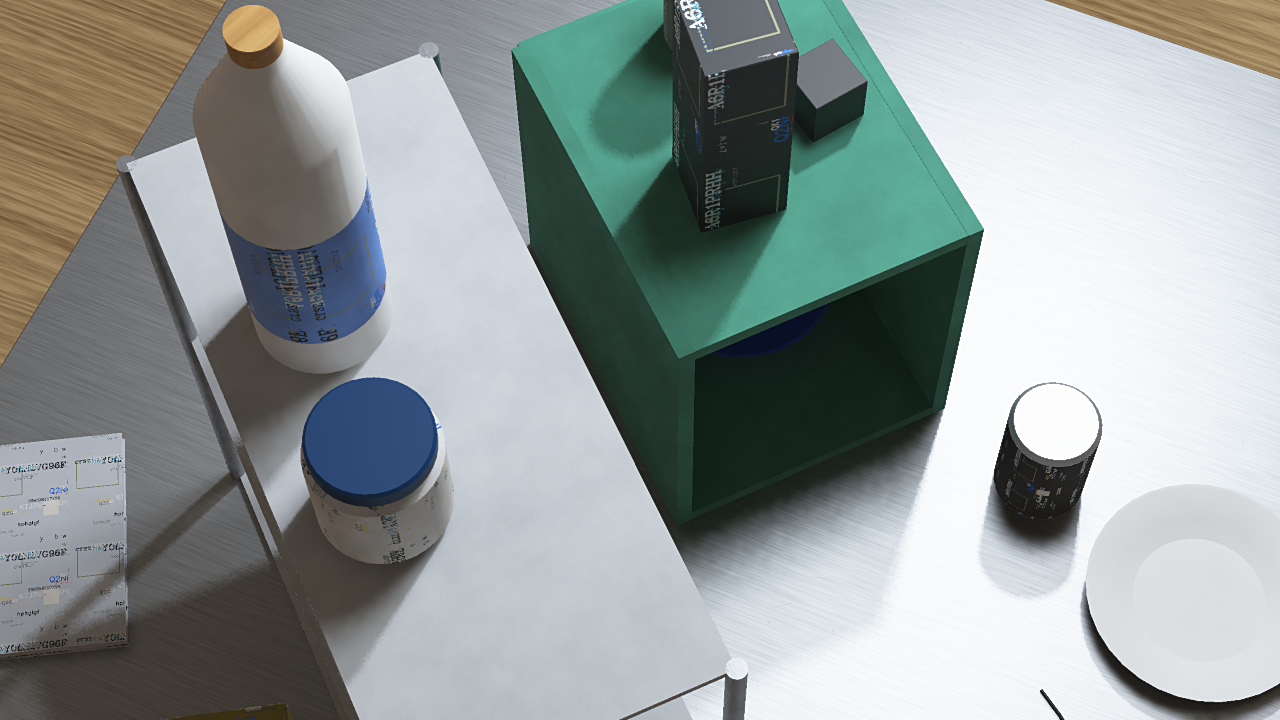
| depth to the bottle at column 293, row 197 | 4.5 ft |
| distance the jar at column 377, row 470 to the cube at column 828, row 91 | 1.8 ft |
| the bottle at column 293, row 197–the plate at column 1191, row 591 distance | 3.1 ft |
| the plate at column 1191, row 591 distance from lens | 6.6 ft |
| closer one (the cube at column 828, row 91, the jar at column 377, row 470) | the jar |
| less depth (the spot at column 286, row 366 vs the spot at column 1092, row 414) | the spot at column 286, row 366 |
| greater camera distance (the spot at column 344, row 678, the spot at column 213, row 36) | the spot at column 213, row 36 |
